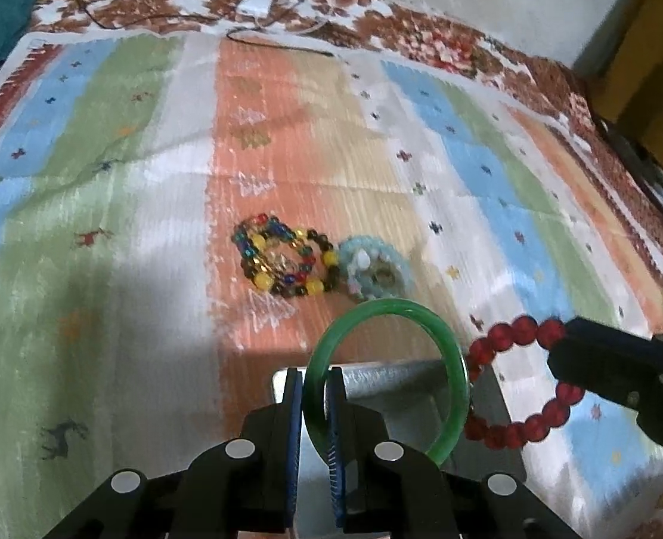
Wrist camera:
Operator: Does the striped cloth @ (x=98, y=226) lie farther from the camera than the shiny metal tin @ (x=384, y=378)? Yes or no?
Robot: yes
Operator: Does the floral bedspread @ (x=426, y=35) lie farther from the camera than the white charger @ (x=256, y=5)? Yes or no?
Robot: yes
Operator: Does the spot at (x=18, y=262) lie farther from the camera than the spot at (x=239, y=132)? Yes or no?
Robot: no
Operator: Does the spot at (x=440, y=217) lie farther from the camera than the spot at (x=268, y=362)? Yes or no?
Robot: yes
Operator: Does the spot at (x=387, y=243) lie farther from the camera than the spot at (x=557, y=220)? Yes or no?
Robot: no
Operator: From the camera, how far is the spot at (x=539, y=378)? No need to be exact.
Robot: 12 in
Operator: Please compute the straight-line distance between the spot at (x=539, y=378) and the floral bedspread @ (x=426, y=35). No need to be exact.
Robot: 35 in
